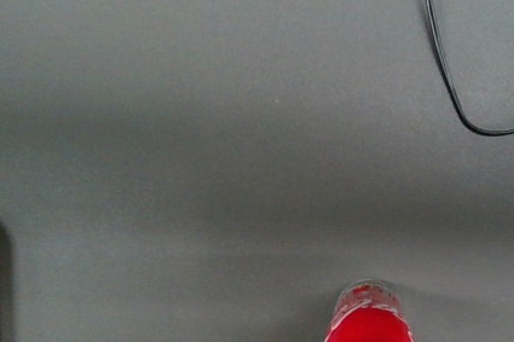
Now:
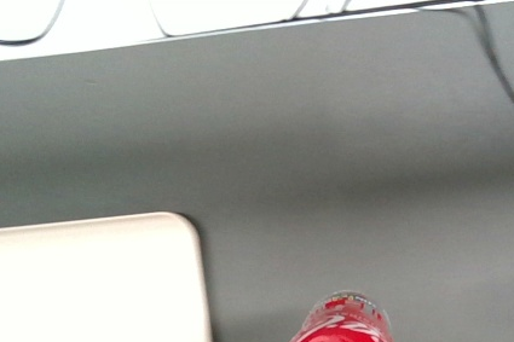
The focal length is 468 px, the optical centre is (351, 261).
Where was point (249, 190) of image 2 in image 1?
[75, 193]
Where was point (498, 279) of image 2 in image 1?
out of view
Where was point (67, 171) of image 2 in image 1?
out of view
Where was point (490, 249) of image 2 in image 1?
hidden
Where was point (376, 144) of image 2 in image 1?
[255, 154]
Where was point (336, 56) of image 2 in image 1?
[215, 21]
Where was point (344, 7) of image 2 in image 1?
out of view
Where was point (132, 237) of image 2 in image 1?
out of view
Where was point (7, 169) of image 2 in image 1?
out of view
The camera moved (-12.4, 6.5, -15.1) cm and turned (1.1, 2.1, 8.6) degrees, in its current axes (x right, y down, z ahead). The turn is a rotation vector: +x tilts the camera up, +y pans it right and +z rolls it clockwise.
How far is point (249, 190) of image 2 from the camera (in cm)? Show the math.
Match in image 1: (75, 193)
Lens distortion: small
With the camera's turn undone = (75, 193) rotated by (-1.1, -2.1, -8.6) degrees = (45, 245)
Shift in x = 45 - 249 = -204 px
Pixels from centre = 45 - 351 = -306 px
Depth = (focal length * move right - pixels from centre * move ahead) / shift = (468 * (-12.4) - (-306) * (-15.1)) / (-204) = (-5803.2 - 4620.6) / (-204) = -10423.8 / (-204) = 51.1 cm
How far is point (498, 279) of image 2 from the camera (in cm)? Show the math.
Match in image 1: out of view, so can't triangulate
Depth by eye ~ 52.2 cm
